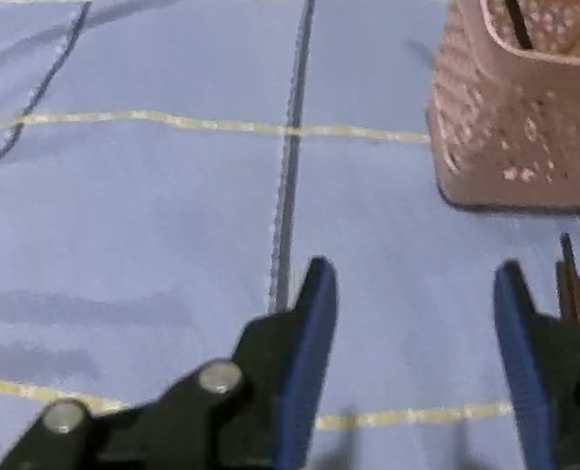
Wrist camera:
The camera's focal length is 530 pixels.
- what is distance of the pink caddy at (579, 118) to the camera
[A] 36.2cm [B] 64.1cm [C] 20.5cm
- [C] 20.5cm
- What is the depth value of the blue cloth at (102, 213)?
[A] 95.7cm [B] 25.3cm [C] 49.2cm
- [B] 25.3cm
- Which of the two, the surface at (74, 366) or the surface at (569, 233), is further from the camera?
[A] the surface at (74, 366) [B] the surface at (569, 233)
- [B] the surface at (569, 233)
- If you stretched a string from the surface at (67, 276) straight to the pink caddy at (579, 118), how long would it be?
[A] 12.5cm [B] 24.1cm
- [B] 24.1cm
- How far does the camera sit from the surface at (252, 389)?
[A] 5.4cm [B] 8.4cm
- [B] 8.4cm
